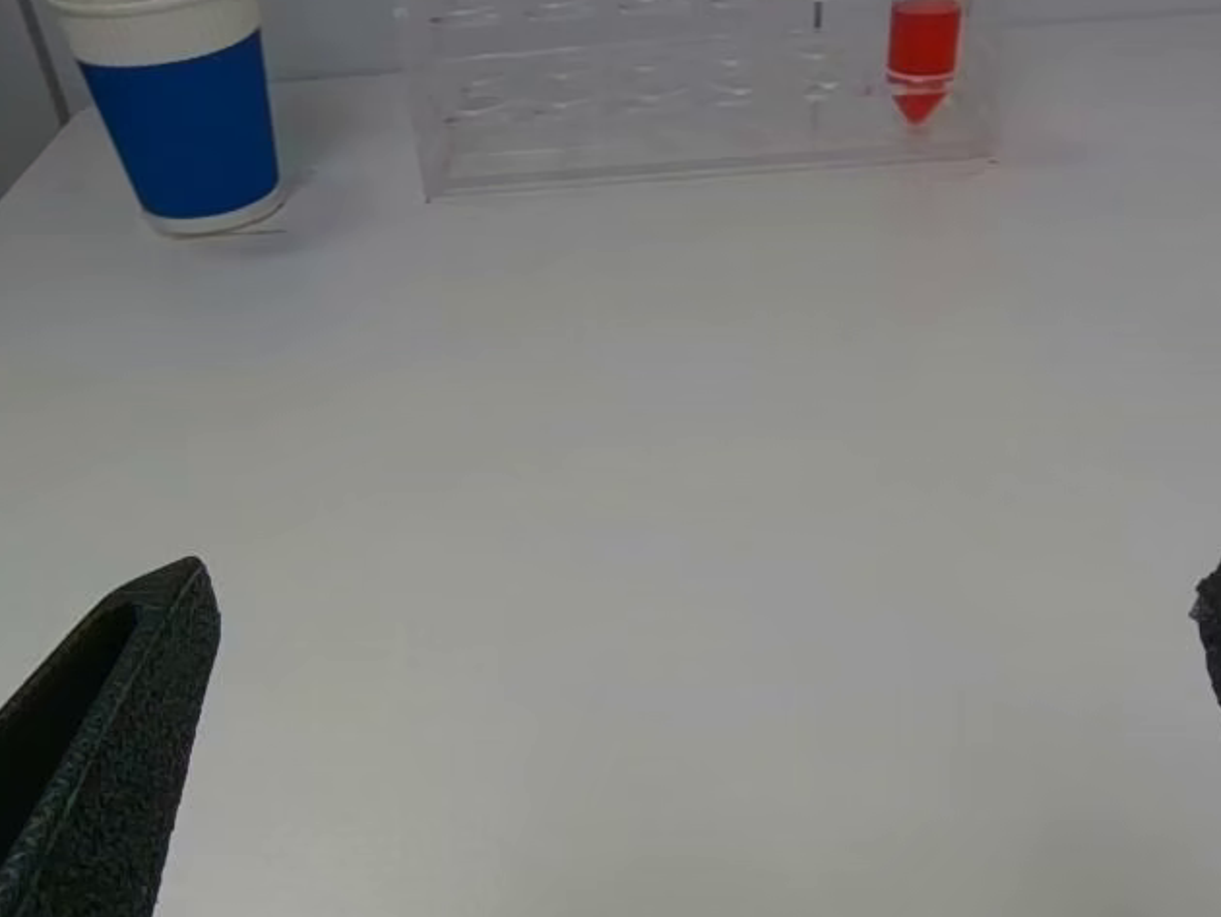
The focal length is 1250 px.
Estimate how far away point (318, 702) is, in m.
0.304
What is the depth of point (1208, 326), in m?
0.411
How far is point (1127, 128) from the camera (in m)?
0.541
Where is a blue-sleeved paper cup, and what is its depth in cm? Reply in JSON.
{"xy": [157, 10], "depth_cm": 45.5}
